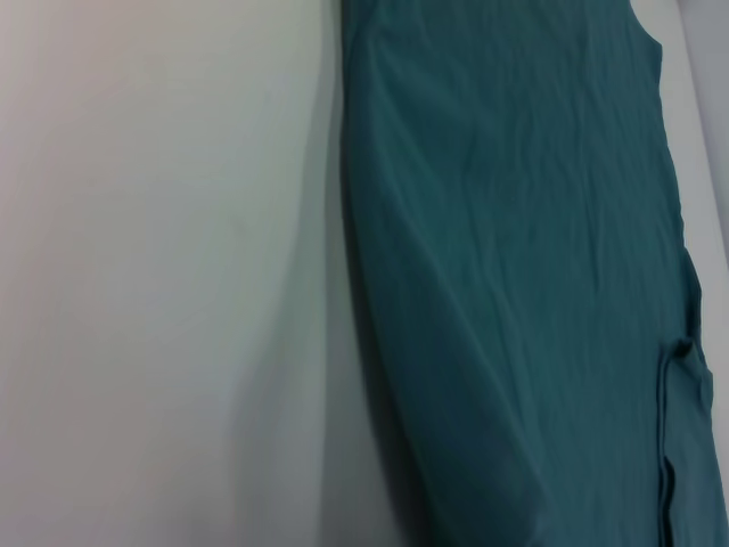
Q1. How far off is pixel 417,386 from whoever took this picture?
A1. Looks like 220 mm.

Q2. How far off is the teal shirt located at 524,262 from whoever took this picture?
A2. Looks like 339 mm.

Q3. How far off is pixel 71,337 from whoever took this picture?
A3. Looks like 144 mm.

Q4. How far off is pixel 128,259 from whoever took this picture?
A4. Looks like 159 mm.

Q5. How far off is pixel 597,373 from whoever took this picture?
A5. Looks like 387 mm.

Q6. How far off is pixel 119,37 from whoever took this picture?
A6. Looks like 173 mm.

